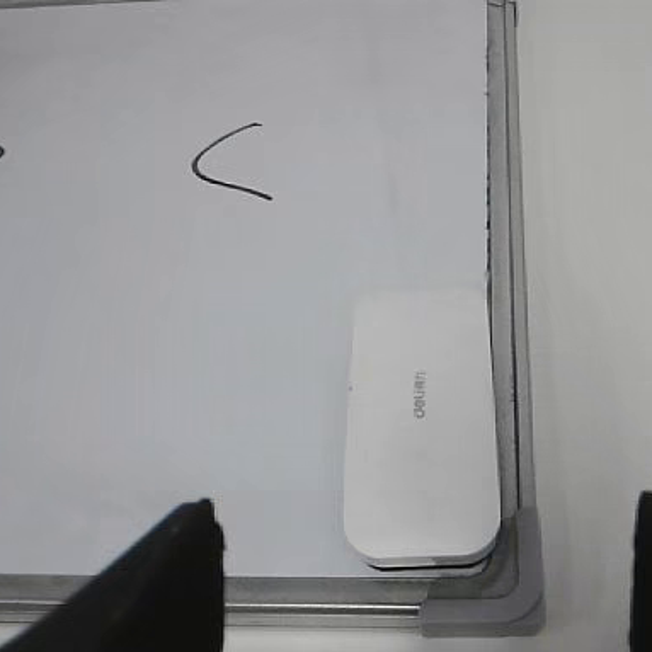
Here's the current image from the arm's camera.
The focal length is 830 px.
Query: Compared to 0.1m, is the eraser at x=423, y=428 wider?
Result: No
